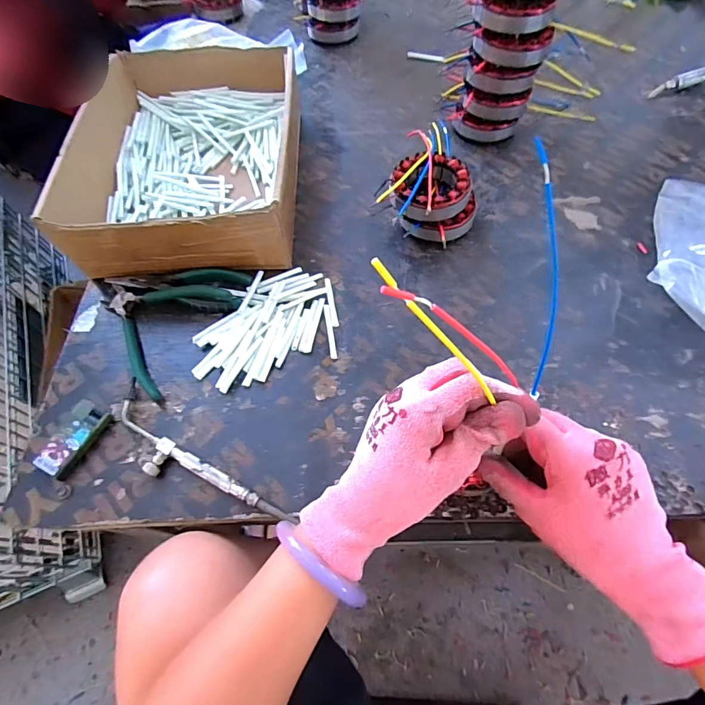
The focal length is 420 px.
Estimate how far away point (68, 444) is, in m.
0.37
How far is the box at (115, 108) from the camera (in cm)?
51.3
